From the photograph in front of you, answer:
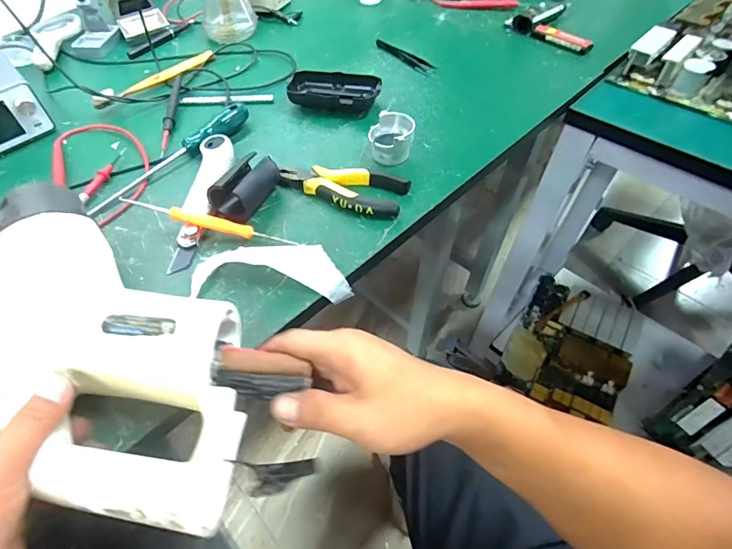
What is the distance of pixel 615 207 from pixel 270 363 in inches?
59.35

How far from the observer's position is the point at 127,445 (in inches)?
10.73

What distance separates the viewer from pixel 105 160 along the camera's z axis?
46.9cm

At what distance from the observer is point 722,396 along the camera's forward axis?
79.3 cm

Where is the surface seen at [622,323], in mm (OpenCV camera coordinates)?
(548, 106, 989)

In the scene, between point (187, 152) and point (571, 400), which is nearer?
point (187, 152)

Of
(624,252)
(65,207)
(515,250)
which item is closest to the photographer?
(65,207)

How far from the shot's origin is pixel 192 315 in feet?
0.85

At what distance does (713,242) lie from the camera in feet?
3.35

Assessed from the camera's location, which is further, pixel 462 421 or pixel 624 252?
pixel 624 252

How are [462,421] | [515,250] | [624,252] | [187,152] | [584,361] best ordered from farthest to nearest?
1. [624,252]
2. [584,361]
3. [515,250]
4. [187,152]
5. [462,421]

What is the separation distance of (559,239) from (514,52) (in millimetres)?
542

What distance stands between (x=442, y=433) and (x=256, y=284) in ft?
0.62

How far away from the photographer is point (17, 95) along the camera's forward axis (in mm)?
458

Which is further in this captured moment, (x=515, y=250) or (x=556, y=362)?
(x=556, y=362)

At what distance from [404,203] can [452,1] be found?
0.47m

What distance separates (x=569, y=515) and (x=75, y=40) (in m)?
0.85

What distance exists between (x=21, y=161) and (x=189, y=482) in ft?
1.58

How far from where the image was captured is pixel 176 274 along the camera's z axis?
364mm

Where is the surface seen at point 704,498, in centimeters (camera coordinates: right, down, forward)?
(19.8, 13.2, 27.5)

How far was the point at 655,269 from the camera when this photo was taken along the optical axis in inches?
53.84

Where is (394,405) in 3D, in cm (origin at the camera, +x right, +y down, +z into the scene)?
(1.5, 7.6, 25.1)

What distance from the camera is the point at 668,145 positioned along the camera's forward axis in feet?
1.60
